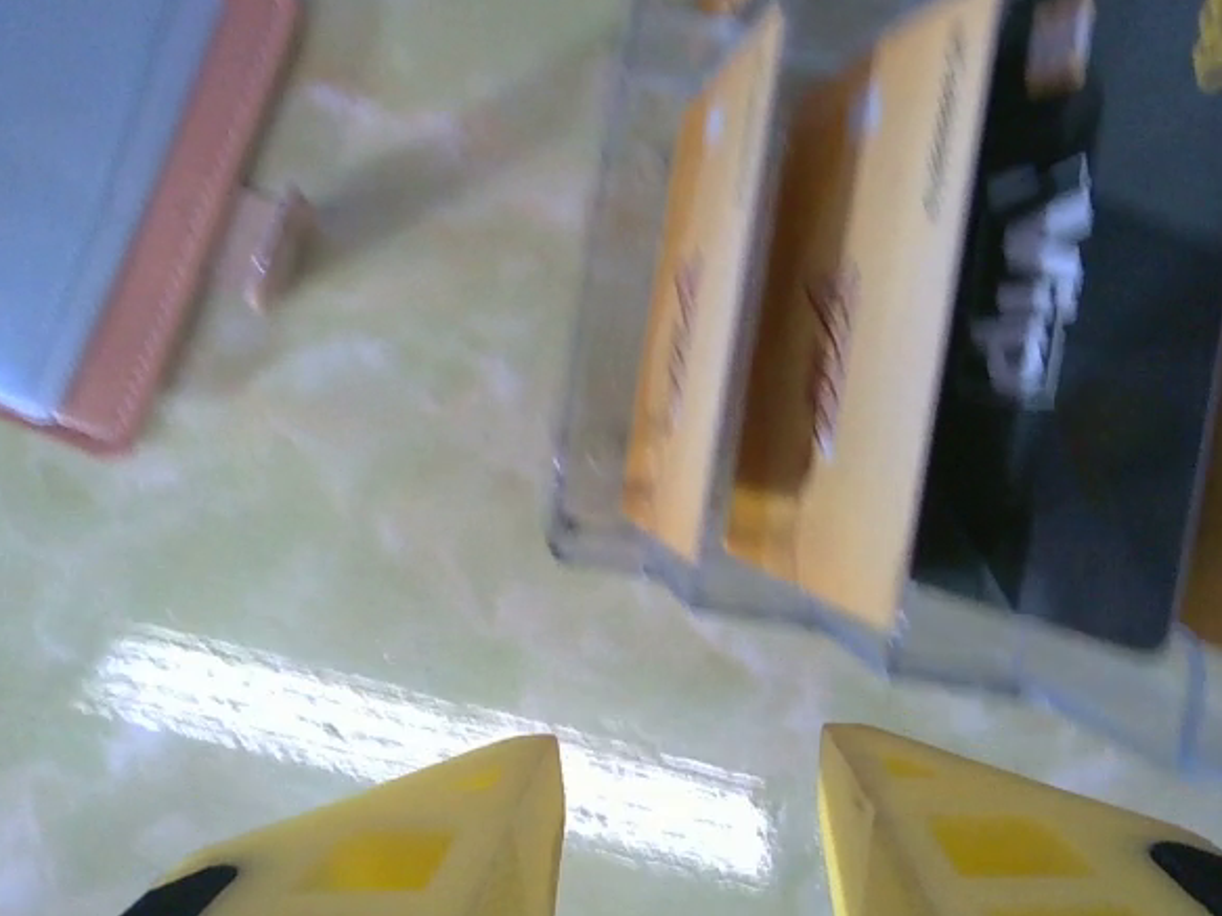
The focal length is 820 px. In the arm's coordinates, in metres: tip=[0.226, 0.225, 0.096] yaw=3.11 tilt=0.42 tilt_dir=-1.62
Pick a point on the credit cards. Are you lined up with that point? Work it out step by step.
Credit cards: at (879, 344)
Going straight down, the gripper lands at: (683, 610)
Gap right in the picture ≈ 0.028 m
Gap up in the picture ≈ 0.050 m
Picture right, in the arm's axes = (cos(yaw), sin(yaw)) = (cos(3.11), sin(3.11)) = (-1.000, 0.032)
Picture up, in the arm's axes = (-sin(yaw), cos(yaw)) = (-0.032, -1.000)
Move = gap right · picture right + gap up · picture up = 0.028 · (-1.000, 0.032) + 0.050 · (-0.032, -1.000) = (-0.030, -0.049) m
Target = tip + move = (0.226, 0.225) + (-0.030, -0.049) = (0.196, 0.176) m
Distance to move = √((-0.030)² + (-0.049)²) = 0.057 m
Lined up (within 0.02 m)? 0.057 ≥ 0.02, so no
